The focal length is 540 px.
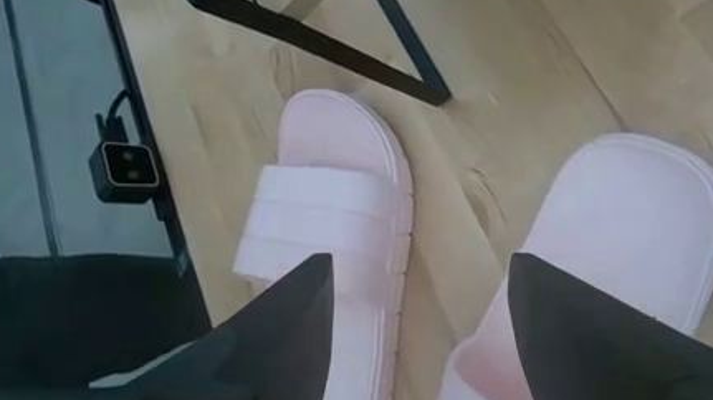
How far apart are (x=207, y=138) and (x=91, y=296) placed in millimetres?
316

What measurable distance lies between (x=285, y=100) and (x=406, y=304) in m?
0.17

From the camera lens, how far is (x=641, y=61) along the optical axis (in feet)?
0.82

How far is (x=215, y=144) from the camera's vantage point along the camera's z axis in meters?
0.44

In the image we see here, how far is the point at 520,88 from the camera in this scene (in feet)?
0.94

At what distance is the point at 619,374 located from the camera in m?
0.07

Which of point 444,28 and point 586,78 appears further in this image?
point 444,28

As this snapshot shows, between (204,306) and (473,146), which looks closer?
(473,146)

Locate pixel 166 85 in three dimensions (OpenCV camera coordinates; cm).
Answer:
(-17.1, -10.4, 49.0)

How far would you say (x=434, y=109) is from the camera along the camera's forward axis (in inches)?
12.51

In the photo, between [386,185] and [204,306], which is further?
[204,306]

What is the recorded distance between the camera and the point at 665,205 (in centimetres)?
21.4

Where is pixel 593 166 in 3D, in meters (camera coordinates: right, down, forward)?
(0.105, -0.015, 0.232)

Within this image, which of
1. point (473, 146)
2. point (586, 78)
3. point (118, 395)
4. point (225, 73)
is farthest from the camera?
point (225, 73)

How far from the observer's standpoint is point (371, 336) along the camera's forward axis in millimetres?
305

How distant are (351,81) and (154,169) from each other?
215 mm

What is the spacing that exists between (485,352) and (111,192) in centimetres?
33.6

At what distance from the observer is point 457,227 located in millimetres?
306

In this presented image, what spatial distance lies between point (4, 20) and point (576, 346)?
334.6cm

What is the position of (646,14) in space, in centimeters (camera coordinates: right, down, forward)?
(14.0, -9.0, 24.9)

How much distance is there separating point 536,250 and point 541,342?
17.1 cm

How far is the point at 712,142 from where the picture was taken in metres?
0.23

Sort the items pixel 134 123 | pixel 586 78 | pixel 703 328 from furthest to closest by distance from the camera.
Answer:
pixel 134 123 > pixel 586 78 > pixel 703 328
